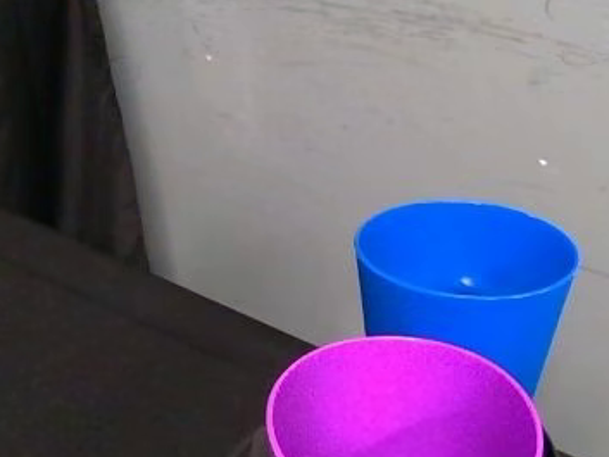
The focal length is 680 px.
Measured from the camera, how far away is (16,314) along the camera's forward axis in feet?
1.566

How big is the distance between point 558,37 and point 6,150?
632 millimetres

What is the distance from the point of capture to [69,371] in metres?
0.422

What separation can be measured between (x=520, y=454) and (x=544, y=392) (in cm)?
60.0

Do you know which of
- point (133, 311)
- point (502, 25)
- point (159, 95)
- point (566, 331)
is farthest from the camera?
point (159, 95)

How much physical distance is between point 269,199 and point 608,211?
40.1 centimetres

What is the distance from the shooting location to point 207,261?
0.963 meters

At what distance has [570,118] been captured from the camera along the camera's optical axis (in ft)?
1.787

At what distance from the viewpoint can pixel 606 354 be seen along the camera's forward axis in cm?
61.2

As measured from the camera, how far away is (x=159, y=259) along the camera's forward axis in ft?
3.427

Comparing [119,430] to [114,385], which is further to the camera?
[114,385]

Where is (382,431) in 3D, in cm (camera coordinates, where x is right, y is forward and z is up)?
(1.7, 15.1, -4.6)

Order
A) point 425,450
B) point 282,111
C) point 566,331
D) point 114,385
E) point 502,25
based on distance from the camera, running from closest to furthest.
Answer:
1. point 425,450
2. point 114,385
3. point 502,25
4. point 566,331
5. point 282,111

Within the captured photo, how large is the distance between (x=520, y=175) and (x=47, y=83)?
1.890 feet

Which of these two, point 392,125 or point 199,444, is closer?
point 199,444

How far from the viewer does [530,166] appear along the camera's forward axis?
0.586 m

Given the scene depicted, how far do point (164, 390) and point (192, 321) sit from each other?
2.67 inches

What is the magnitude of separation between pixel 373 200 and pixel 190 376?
14.10 inches

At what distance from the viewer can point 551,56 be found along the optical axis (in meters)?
0.535

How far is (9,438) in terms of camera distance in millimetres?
375

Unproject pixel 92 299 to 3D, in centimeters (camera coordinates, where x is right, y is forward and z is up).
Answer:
(-15.0, 49.1, -5.0)

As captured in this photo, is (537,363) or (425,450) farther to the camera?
(537,363)

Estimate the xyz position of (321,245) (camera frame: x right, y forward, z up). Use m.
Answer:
(0.021, 0.802, -0.020)
